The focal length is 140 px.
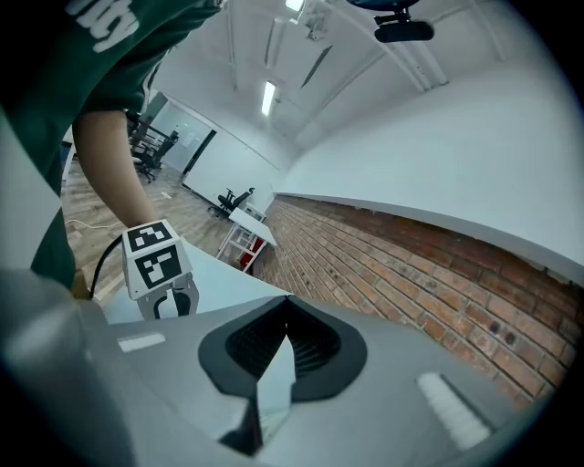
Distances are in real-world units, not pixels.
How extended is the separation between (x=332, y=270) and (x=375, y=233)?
1.157 feet

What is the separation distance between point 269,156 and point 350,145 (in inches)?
125.05

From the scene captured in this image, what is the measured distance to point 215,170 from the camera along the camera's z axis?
369.3cm

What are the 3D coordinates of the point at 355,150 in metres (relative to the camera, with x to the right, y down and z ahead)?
(0.652, -0.815, 1.226)

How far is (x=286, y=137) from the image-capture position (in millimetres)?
3877

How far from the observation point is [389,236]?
0.644m

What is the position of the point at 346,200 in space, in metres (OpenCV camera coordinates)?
(0.406, -0.225, 0.974)

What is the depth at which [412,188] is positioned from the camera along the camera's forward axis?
0.518m

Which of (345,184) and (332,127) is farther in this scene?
(332,127)

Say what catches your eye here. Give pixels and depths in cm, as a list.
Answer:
- brick wall (411,265): 47.8 cm

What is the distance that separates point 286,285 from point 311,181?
1.328 metres

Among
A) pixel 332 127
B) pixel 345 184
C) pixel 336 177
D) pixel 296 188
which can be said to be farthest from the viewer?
pixel 332 127

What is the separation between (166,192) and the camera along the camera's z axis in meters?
2.565

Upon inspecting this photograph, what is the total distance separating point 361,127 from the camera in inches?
55.09

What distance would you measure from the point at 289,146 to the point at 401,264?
14.688 ft

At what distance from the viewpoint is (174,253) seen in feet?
0.435

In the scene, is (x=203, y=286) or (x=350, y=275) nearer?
(x=203, y=286)

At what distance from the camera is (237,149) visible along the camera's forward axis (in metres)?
3.709
